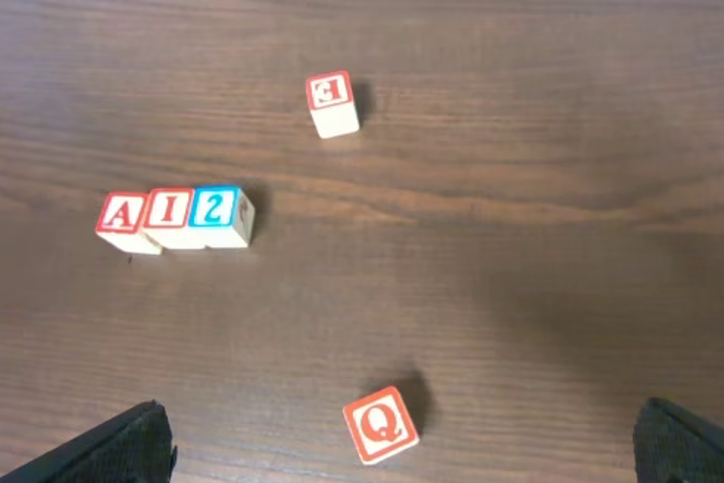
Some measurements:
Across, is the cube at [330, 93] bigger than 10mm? yes
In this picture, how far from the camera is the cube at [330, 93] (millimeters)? 326mm
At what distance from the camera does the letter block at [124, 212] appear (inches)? 12.0in
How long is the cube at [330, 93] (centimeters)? 4.1cm
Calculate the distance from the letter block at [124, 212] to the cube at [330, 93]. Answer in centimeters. 15.5cm
